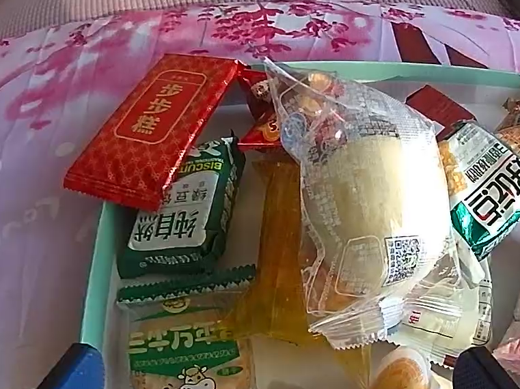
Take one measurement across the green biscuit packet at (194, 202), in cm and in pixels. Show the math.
Real span ≈ 7.2 cm
Edges: (162, 272), (224, 138)
Span in the image = √((224 - 162)² + (272 - 138)²) = 148 px
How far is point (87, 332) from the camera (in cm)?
15.9
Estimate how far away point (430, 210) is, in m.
0.130
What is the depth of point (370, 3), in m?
0.371
